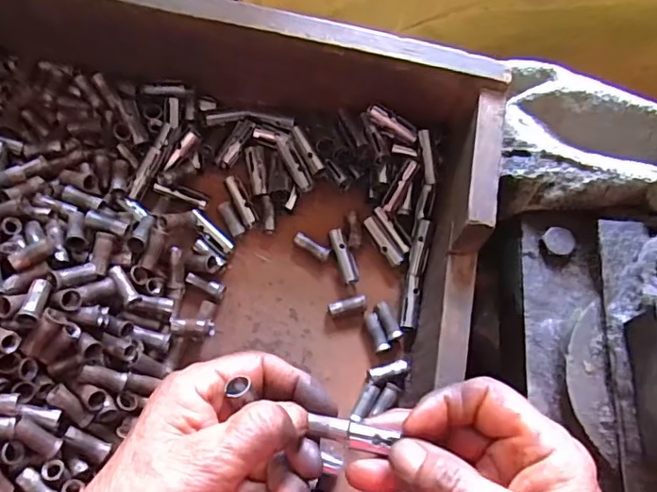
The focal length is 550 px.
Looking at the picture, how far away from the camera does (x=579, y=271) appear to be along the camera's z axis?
346 millimetres

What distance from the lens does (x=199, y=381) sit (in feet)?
0.804

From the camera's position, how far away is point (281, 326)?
14.02 inches

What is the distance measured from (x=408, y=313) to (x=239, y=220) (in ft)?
0.411

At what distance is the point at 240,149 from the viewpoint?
1.245 feet

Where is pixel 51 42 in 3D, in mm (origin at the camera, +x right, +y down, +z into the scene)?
(-191, -140, 377)

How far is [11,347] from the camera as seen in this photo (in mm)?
271

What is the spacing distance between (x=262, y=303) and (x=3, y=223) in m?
0.158

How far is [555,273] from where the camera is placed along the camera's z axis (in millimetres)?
348

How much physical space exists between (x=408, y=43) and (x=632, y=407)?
238mm

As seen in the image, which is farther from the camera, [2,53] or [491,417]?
[2,53]

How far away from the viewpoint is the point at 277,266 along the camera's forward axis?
36.9 cm

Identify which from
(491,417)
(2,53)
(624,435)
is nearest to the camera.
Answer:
(491,417)

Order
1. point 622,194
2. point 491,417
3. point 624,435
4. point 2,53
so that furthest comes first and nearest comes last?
point 2,53 > point 622,194 > point 624,435 > point 491,417

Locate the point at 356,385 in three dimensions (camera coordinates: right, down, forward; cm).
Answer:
(1.7, 8.7, 34.8)

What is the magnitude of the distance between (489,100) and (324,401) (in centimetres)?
20.1

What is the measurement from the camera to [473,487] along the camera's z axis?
222 mm

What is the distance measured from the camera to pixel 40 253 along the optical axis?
0.293 metres

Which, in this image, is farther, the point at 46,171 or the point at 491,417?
the point at 46,171

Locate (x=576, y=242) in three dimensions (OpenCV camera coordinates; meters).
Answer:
(0.154, -0.002, 0.350)

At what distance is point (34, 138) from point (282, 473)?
27.4cm

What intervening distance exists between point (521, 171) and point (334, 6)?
24.4cm

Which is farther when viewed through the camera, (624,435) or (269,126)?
(269,126)
